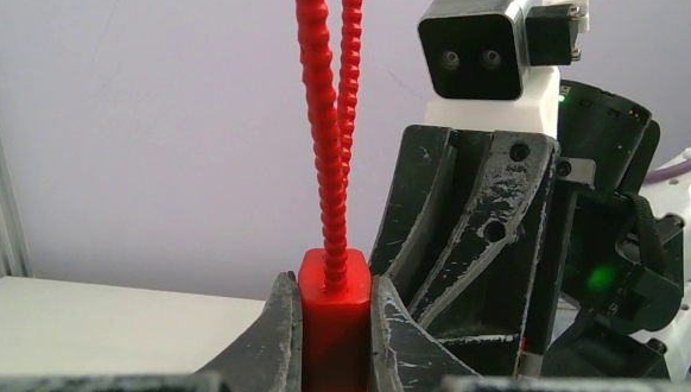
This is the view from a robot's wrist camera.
> From where this photo was taken, how far away is the point at (678, 11)? In inches, please.
Approx. 22.9 inches.
> What distance separates the point at (590, 26) from the camera? In inches, please.
Approx. 23.5 inches.
> closer to camera: the point at (11, 118) or the point at (468, 239)?
The point at (468, 239).
> depth from camera for the point at (365, 89)
In inches, please.
Approx. 25.6 inches.
> Work out how far the point at (546, 265) is from the point at (590, 26). In inches, please.
Approx. 19.7 inches.
> Can you measure the point at (468, 239) to the point at (678, 11)? In inches, please.
Approx. 22.4 inches.
> Need depth of the point at (183, 84) from the camera. In inches, please.
Approx. 26.7 inches.
